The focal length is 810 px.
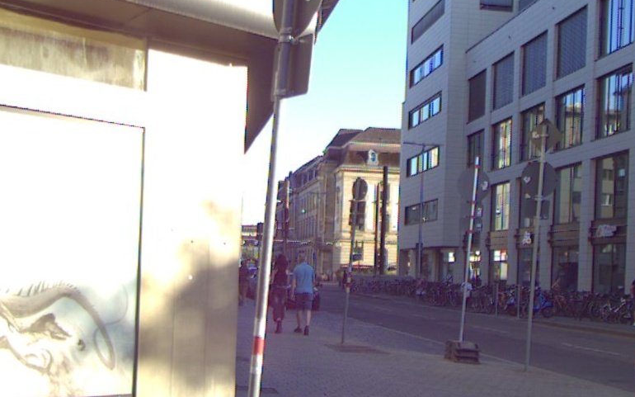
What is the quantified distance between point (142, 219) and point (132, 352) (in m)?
0.96

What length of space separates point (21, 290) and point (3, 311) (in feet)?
0.62

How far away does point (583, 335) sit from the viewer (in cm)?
2187

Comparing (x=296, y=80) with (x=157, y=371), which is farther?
(x=157, y=371)

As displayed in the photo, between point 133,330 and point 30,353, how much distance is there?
0.79 meters

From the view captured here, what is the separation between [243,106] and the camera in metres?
8.90

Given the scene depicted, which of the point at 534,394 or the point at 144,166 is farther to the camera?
the point at 534,394

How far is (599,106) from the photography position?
47.8 metres

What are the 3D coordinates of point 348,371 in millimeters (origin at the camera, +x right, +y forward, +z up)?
(403, 10938, -2258)

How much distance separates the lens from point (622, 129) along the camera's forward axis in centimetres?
4393

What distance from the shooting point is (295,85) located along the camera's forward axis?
14.5ft

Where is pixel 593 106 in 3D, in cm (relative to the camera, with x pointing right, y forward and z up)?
(1545, 4775, 489)

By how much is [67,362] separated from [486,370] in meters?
8.69

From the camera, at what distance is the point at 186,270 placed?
626 centimetres

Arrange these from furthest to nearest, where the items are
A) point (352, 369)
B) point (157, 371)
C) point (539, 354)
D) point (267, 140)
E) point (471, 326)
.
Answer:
point (471, 326) > point (539, 354) > point (352, 369) > point (157, 371) > point (267, 140)

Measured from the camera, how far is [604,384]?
492 inches

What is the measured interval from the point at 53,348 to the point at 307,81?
8.54ft

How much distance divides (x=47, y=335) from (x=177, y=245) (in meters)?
1.19

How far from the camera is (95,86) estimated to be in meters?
5.74

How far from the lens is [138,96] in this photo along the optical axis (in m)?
5.91

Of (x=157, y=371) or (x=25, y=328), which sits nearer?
(x=25, y=328)

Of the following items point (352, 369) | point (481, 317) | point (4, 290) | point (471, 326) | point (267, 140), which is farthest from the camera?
point (481, 317)

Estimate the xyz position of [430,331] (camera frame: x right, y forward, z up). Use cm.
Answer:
(301, 2198, -345)
